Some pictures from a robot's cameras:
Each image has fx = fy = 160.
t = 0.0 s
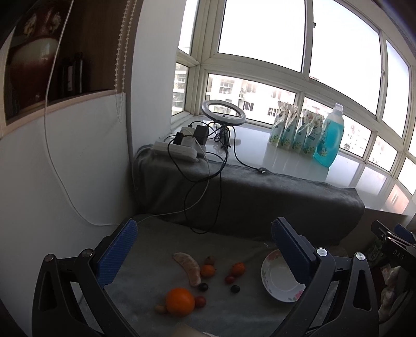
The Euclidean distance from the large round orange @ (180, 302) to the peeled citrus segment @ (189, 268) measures 11.9 centimetres.
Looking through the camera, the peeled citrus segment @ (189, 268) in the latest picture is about 36.0 centimetres away.
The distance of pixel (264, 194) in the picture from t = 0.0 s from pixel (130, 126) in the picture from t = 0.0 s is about 41.1 centimetres.
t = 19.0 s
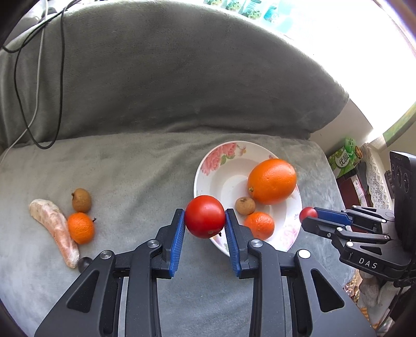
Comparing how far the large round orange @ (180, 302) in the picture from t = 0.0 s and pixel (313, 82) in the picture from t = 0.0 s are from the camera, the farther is pixel (313, 82) in the picture from t = 0.0 s.
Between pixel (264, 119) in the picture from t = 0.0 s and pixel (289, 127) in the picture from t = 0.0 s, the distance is 43.7 centimetres.
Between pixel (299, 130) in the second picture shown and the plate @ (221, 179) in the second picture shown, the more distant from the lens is pixel (299, 130) in the second picture shown.
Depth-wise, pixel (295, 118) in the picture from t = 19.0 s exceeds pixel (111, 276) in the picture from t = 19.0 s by 25.2 centimetres.
